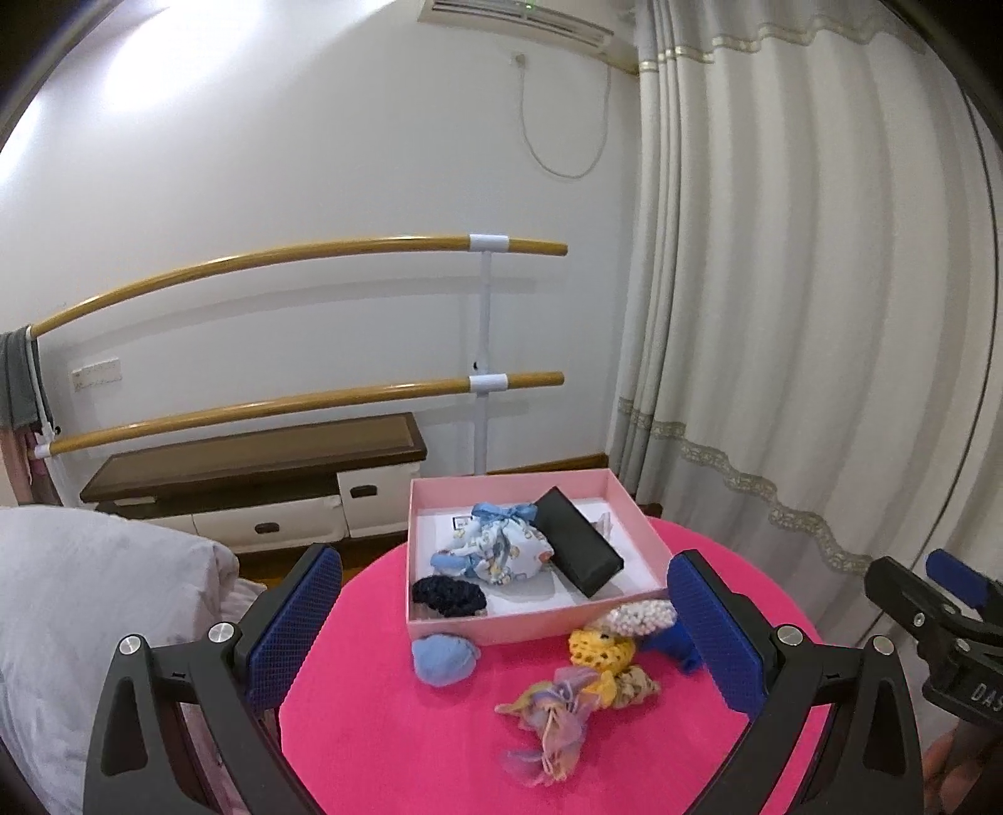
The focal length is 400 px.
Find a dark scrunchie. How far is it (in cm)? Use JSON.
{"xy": [449, 595], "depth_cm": 38.4}
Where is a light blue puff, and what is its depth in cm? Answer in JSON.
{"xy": [443, 657], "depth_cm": 29.9}
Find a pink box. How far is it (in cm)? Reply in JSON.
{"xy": [649, 542], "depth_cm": 44.7}
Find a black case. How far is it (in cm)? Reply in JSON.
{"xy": [577, 549], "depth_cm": 42.6}
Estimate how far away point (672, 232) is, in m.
1.249
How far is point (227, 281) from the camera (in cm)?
110.6
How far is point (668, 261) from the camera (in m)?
1.305
